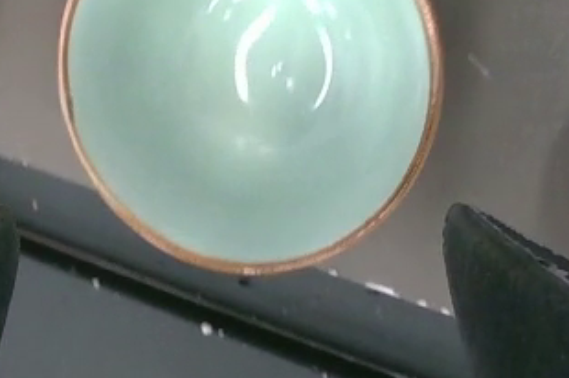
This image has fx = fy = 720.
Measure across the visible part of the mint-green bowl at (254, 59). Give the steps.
True size ≈ 11.8 cm
Opposite edges: (61, 46), (433, 129)
Size in the image = √((433 - 61)² + (129 - 46)²) = 381 px
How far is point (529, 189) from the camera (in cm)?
25.2
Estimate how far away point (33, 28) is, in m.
0.303
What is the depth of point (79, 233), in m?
0.326
